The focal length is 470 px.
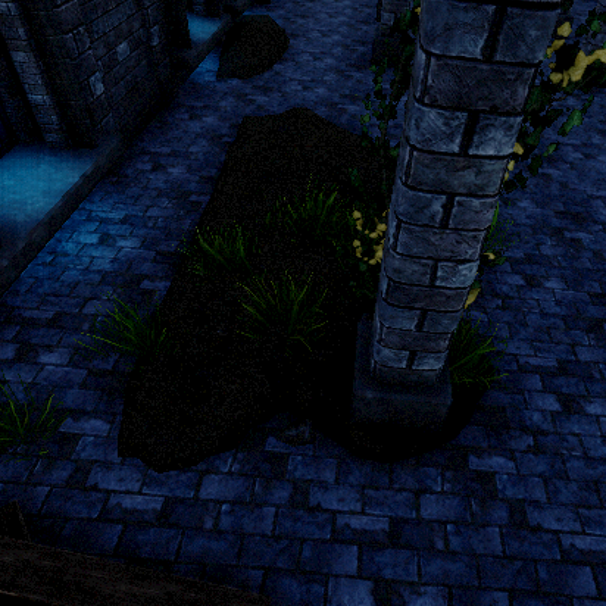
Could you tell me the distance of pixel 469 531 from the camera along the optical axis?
121 inches

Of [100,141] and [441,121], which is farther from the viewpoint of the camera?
[100,141]

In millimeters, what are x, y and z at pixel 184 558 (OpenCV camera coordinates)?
(-700, 1560, 3056)

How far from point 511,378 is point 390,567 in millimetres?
1848

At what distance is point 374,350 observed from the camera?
3.13 m

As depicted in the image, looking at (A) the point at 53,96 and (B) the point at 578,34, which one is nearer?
(B) the point at 578,34

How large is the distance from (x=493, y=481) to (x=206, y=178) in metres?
4.73

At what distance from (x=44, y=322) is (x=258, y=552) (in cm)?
275

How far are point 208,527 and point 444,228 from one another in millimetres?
2403

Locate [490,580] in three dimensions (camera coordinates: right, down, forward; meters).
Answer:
(1.18, 1.72, 2.87)

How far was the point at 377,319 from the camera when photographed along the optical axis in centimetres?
297

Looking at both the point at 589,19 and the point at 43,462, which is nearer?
the point at 589,19

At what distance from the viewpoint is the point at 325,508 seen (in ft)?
10.6

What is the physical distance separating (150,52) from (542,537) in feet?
24.3

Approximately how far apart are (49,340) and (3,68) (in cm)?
264

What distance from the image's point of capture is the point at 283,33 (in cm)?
1013

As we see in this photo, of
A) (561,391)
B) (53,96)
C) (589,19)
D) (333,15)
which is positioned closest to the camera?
(589,19)

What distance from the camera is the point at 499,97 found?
5.89 feet

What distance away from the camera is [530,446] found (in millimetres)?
3466

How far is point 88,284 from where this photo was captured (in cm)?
474

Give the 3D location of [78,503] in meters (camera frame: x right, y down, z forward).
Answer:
(-1.43, 1.30, 3.31)

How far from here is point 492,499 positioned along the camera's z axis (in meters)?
3.21

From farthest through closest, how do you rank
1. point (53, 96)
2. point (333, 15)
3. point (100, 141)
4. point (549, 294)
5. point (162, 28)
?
1. point (333, 15)
2. point (162, 28)
3. point (100, 141)
4. point (53, 96)
5. point (549, 294)
